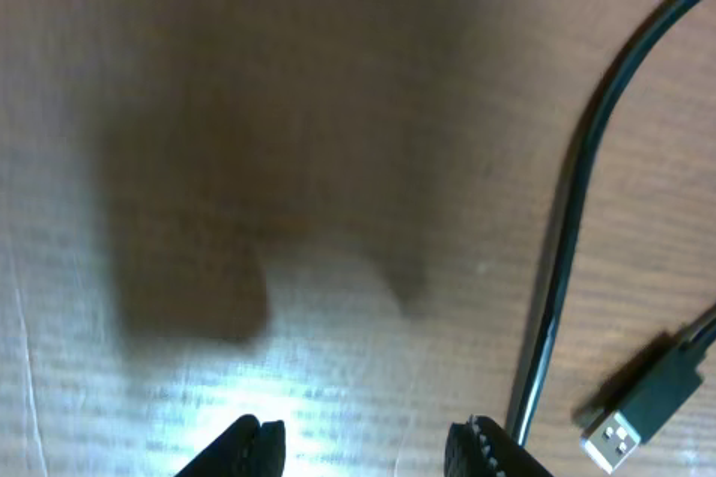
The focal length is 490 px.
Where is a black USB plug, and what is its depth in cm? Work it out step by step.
Location: (658, 388)
Edges: (591, 456), (694, 346)
Size in pixels = √((694 − 591)² + (456 − 346)²) = 151 px
True size ≈ 4.6 cm
Distance = focal length × true size / size in pixels = 490 × 4.6 / 151 = 14.9 cm
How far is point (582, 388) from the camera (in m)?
0.144
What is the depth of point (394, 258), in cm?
11.9
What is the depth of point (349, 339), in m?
0.122
